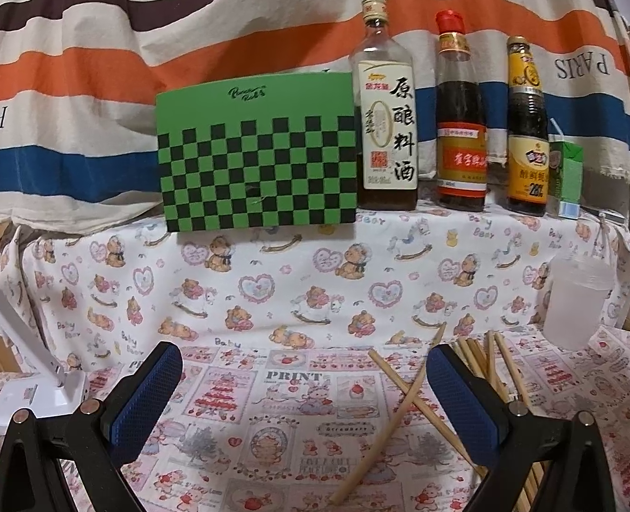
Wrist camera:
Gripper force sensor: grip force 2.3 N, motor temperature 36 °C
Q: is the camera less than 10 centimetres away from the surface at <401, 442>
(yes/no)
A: No.
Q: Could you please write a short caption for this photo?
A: A robot gripper reaches over a patterned cloth with wooden sticks on it, below a ledge holding several bottles.
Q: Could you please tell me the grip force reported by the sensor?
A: It is 2.3 N.
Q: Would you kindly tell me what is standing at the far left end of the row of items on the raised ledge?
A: It is a green box with a black checkered pattern.
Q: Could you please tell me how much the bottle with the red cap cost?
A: Sorry, the photo can't show that.
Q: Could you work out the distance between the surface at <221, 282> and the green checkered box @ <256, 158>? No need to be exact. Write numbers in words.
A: Thirteen centimetres.
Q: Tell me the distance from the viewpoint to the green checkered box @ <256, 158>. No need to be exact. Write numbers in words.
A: Twenty-three centimetres.
